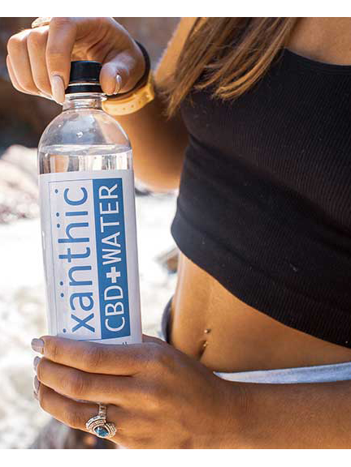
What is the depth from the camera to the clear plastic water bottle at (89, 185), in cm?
86.8
